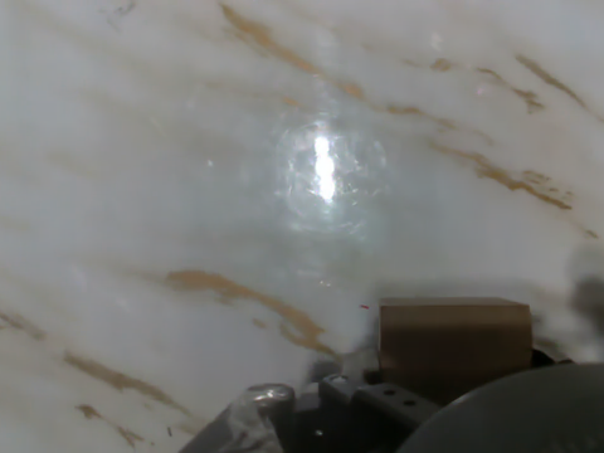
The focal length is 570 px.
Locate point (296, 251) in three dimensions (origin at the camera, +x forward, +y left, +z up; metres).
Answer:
(0.327, 0.003, -0.014)

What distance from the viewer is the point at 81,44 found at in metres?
0.338

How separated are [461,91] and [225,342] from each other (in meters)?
0.197

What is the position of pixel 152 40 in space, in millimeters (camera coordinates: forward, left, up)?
(335, 85, 106)

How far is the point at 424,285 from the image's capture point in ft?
1.055

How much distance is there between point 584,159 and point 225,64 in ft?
0.698

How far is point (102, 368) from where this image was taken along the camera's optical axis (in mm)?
334

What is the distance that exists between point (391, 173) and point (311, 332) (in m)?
0.103

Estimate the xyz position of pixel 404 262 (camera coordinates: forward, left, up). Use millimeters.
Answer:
(323, -59, -21)

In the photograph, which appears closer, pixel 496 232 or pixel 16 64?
pixel 496 232

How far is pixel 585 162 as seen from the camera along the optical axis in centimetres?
31.7

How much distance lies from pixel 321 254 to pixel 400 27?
0.455 feet

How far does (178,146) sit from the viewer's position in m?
0.333

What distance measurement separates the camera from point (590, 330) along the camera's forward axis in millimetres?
314

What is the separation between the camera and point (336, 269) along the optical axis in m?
0.325

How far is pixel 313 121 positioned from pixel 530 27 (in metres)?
0.136

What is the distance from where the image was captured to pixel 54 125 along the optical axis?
1.110 ft

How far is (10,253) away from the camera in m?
0.339

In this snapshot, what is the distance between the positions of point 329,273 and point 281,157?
2.83 inches
